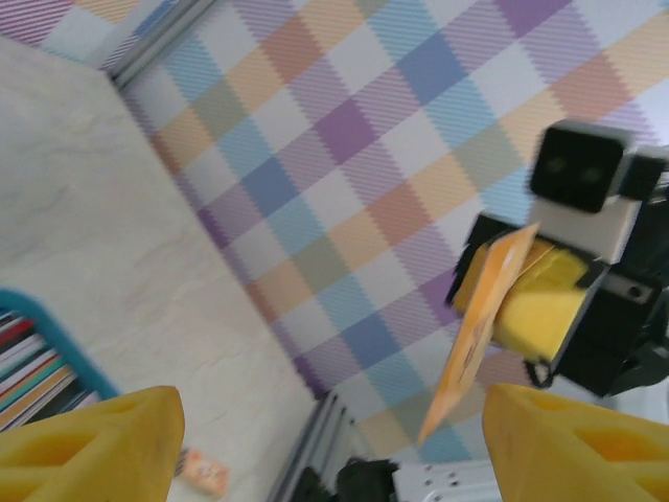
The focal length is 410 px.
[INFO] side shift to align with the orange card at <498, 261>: 2.4 inches to the right
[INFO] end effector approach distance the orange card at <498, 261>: 2.4 inches
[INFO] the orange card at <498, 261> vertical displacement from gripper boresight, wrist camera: 0.2 inches up
